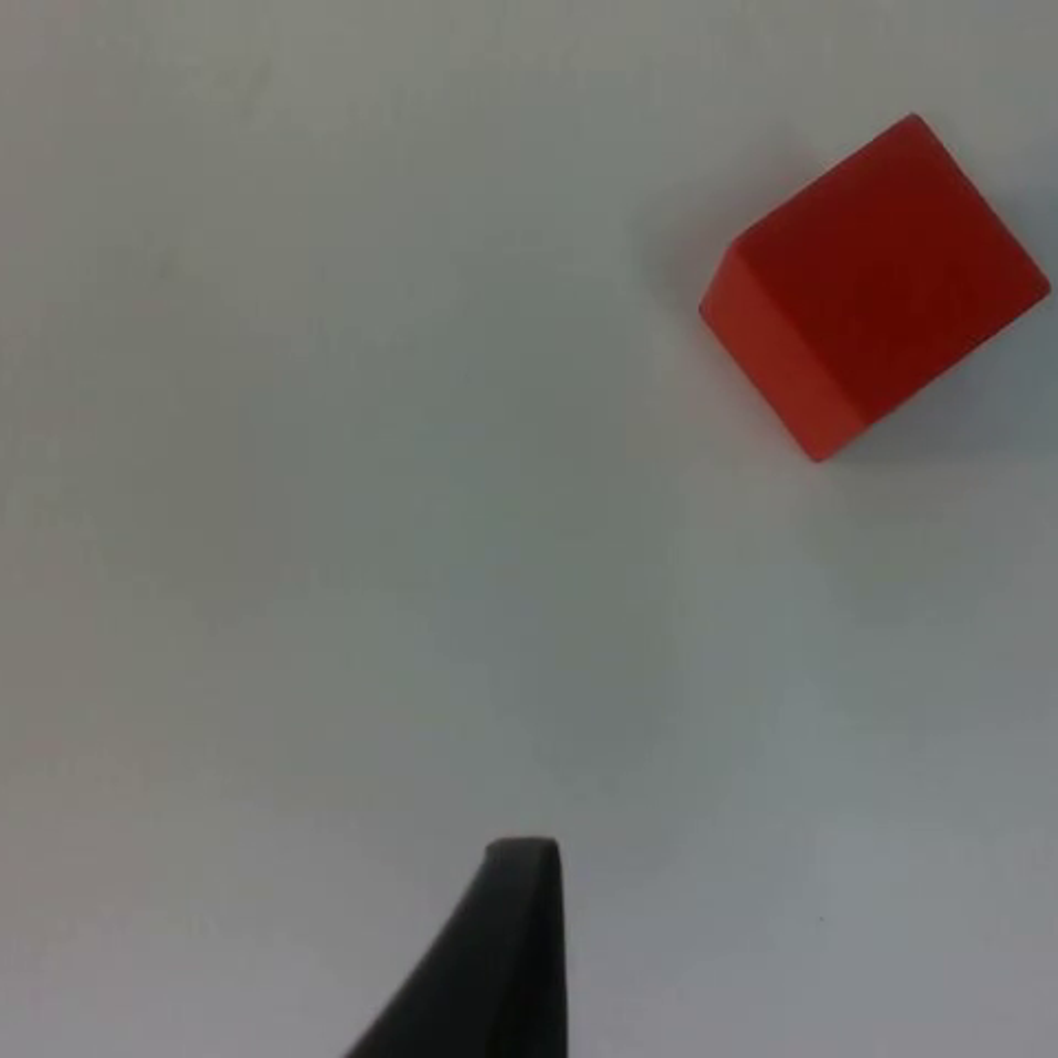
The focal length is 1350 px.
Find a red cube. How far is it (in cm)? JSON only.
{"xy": [871, 281], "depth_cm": 28.3}
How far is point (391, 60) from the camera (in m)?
0.33
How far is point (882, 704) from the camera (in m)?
0.32
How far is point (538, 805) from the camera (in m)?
0.31
